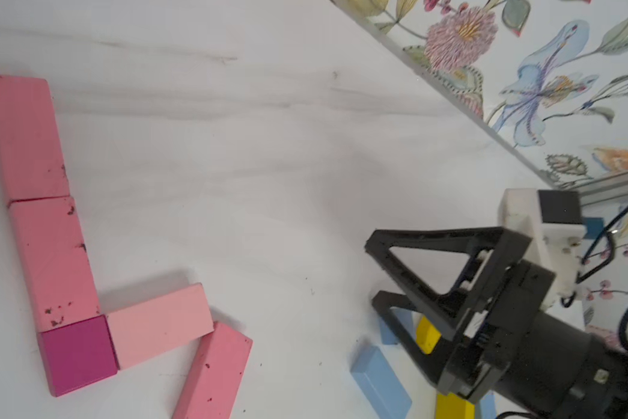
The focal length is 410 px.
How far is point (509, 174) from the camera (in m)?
0.592
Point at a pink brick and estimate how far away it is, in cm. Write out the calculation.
Location: (45, 223)
Edge pixels: (40, 200), (69, 324)
Apparent size = sqrt((69 - 40)^2 + (324 - 200)^2) = 127 px
True size ≈ 5.9 cm
Distance = focal length * true size / apparent size = 410 * 5.9 / 127 = 19.0 cm
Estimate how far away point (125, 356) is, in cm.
21.2
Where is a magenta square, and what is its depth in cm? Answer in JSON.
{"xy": [78, 356], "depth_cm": 19.9}
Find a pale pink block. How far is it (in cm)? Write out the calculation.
Location: (154, 326)
Edge pixels: (113, 342), (209, 309)
Apparent size = sqrt((209 - 113)^2 + (342 - 309)^2) = 102 px
True size ≈ 5.8 cm
Distance = focal length * true size / apparent size = 410 * 5.8 / 102 = 23.3 cm
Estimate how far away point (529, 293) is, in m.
0.216
